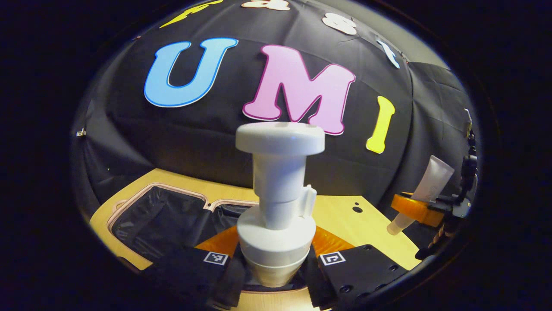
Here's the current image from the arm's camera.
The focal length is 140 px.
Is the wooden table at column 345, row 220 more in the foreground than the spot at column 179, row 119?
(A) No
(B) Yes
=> A
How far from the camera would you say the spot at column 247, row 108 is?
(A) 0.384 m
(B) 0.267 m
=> A
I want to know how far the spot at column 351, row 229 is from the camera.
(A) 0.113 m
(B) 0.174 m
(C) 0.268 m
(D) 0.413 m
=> D
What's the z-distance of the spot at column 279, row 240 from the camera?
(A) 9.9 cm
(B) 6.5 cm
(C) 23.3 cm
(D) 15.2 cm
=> B
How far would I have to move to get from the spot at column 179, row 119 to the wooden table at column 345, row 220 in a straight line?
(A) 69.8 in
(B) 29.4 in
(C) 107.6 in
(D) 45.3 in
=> B
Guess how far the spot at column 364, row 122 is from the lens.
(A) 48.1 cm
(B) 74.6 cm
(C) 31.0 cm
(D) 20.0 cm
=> A
